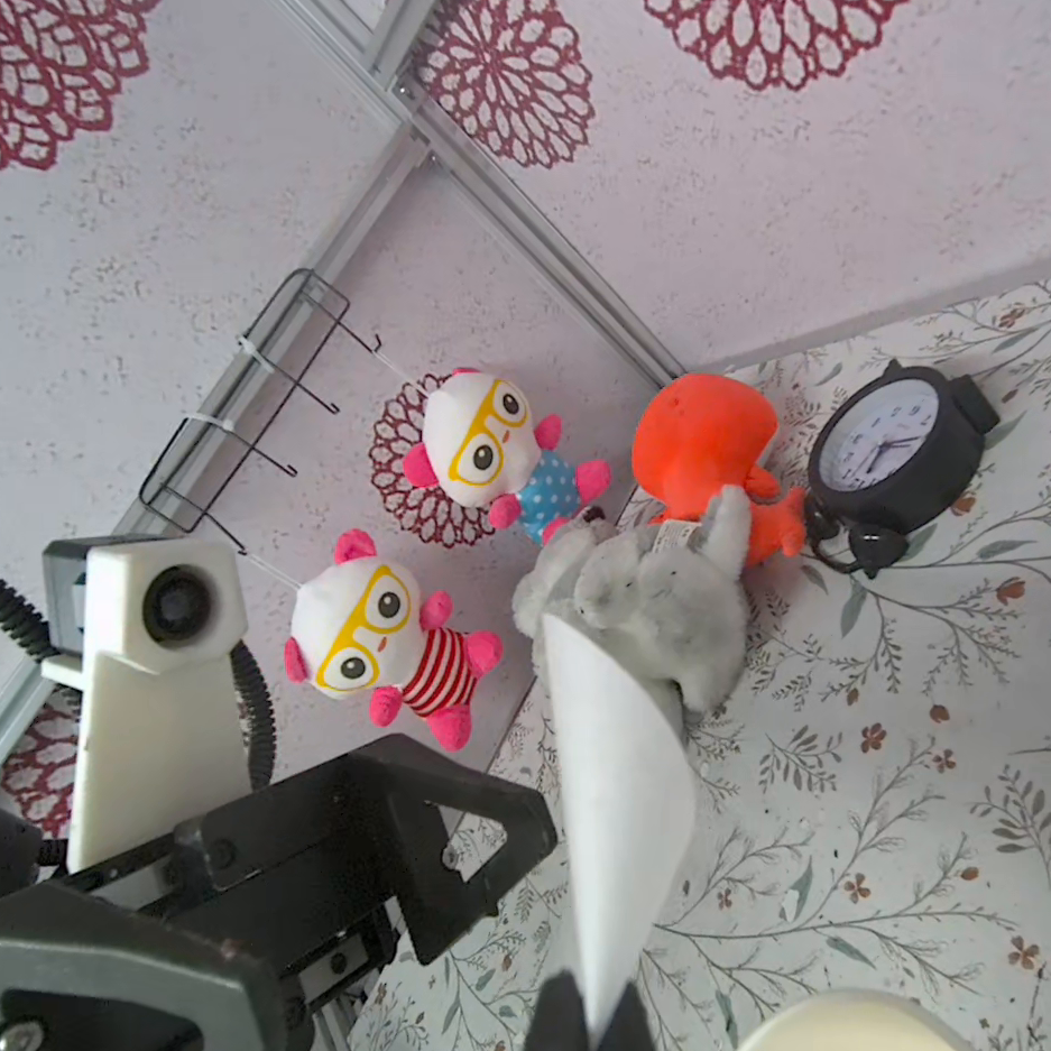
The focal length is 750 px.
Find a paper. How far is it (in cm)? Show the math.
Location: (632, 842)
Endpoints: (566, 831), (693, 818)
Size in the image = sqrt((693 - 566)^2 + (831 - 818)^2) = 128 px
Actual size ≈ 1.8 cm
Distance from the camera = focal length * actual size / size in the image = 750 * 1.8 / 128 = 10.5 cm
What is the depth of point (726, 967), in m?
0.427
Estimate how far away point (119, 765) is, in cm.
20.4
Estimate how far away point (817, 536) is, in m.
0.546
